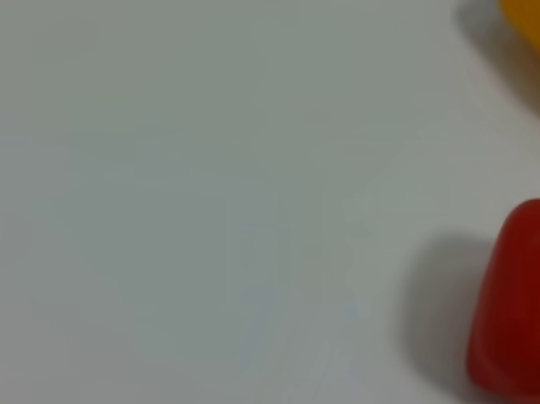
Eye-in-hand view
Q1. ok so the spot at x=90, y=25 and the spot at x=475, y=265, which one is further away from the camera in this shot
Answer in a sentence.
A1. I think the spot at x=90, y=25.

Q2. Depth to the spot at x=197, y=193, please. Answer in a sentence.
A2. The depth is 39.7 cm.

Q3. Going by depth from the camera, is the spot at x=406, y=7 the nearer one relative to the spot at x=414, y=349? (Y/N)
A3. N

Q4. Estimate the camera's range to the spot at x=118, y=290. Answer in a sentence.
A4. Its depth is about 36.8 cm.

